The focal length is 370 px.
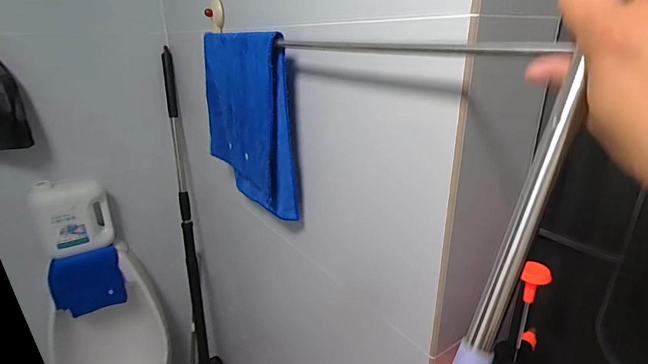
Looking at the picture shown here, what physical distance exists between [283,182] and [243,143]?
104 mm

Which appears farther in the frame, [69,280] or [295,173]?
[69,280]

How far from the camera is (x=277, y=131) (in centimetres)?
56.0

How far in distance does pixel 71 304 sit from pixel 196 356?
495mm

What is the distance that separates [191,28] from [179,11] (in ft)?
0.170

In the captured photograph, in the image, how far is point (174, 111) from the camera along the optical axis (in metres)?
1.014

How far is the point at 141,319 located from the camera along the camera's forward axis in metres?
1.052

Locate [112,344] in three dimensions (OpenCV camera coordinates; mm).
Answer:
(-584, 451, 1029)

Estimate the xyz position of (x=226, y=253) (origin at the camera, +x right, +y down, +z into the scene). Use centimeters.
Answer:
(-32.7, 23.9, 124.7)

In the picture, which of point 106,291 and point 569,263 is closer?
point 569,263

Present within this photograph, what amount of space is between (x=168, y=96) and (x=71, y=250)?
449 millimetres

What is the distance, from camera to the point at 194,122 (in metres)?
1.040

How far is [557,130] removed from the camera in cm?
20.6

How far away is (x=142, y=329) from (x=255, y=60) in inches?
35.60

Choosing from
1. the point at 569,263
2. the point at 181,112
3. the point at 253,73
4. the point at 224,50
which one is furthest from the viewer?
the point at 181,112

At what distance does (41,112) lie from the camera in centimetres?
90.3

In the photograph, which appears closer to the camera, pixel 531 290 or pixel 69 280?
pixel 531 290

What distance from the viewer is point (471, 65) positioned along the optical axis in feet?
1.097

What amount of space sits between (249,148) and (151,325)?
2.487 ft

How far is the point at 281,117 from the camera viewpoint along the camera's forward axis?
0.545 m

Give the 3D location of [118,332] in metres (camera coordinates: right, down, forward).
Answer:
(-0.564, 0.414, 1.021)

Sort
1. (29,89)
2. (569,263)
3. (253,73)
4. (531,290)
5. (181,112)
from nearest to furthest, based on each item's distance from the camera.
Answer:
(531,290), (569,263), (253,73), (29,89), (181,112)

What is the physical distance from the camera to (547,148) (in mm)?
208
